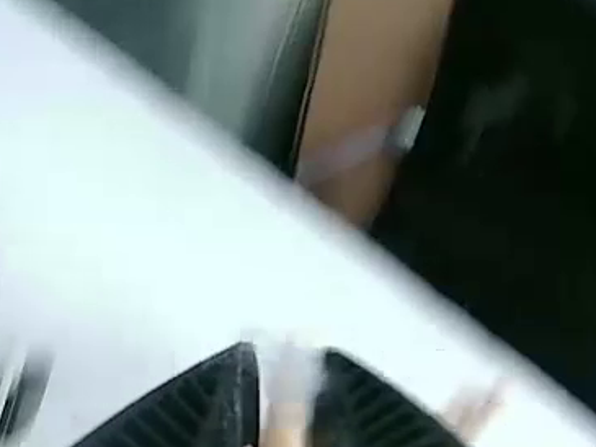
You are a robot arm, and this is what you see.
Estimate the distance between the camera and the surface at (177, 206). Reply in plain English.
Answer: 17.9 in.
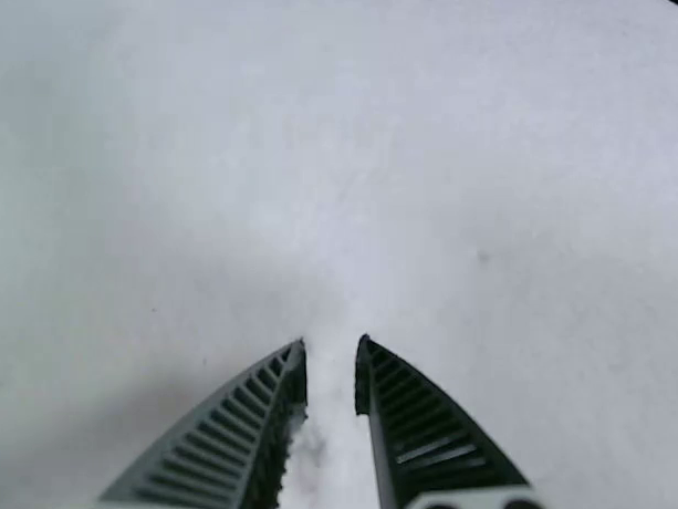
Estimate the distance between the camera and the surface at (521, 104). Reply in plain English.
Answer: 8.1 in.
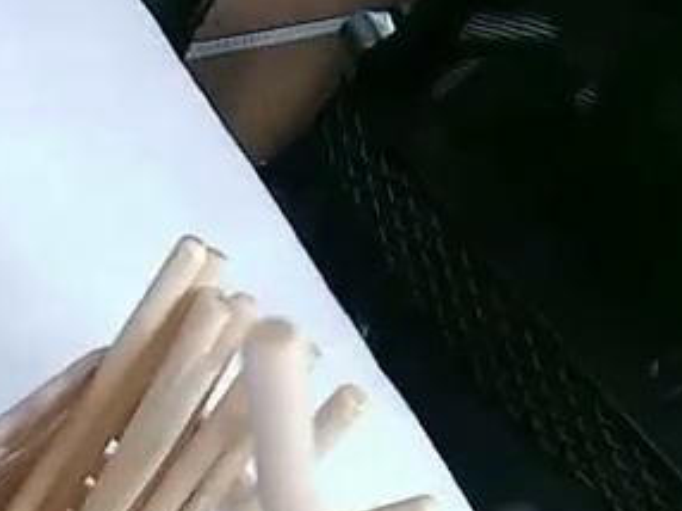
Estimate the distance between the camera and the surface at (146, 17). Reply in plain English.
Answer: 19.1 in.
